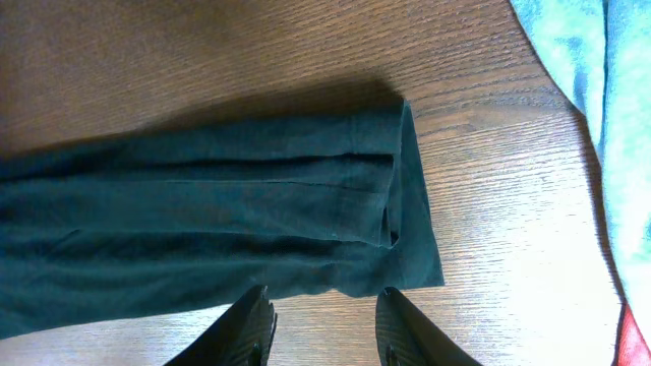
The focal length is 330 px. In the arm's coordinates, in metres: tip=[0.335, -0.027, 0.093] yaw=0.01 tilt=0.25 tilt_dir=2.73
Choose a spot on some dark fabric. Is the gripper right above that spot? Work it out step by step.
Dark fabric: pixel (157, 222)
Spot straight below the gripper: (360, 197)
Offset right in the image ≈ -0.131 m
Offset up in the image ≈ -0.031 m
Image right, in the arm's axes = (cos(yaw), sin(yaw)) = (cos(0.01), sin(0.01)) = (1.000, 0.010)
Image up, in the arm's axes = (-sin(yaw), cos(yaw)) = (-0.010, 1.000)
Move = offset right × image right + offset up × image up = -0.131 × (1.000, 0.010) + (-0.031) × (-0.010, 1.000) = (-0.131, -0.032) m
Goal = tip + move = (0.335, -0.027) + (-0.131, -0.032) = (0.204, -0.059) m
Distance to move = √((-0.131)² + (-0.032)²) = 0.135 m
Lined up (within 0.02 m)? 0.135 ≥ 0.02, so no
